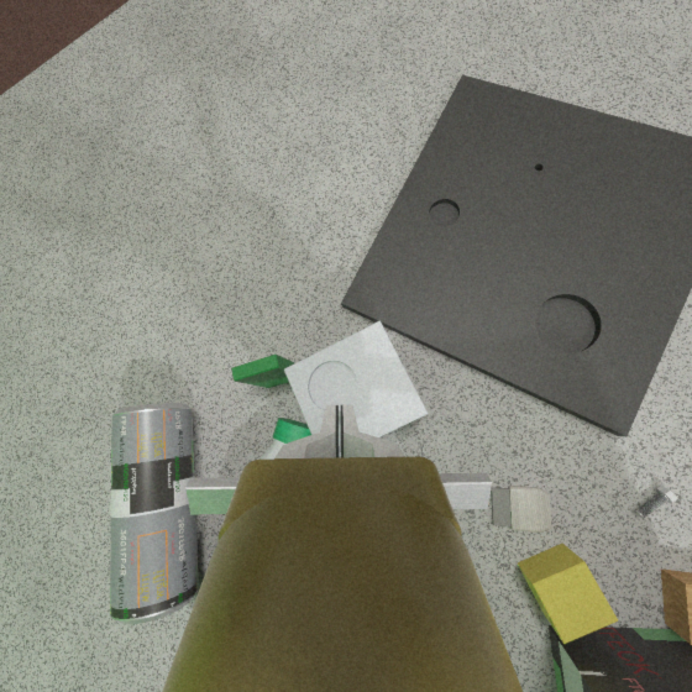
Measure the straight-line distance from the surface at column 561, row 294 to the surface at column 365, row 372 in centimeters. 15.7
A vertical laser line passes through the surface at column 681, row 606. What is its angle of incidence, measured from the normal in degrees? 89
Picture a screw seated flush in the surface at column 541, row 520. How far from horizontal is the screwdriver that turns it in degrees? 86
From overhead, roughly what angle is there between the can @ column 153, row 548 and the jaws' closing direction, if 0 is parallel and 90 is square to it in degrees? 84
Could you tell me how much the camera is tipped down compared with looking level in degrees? 75
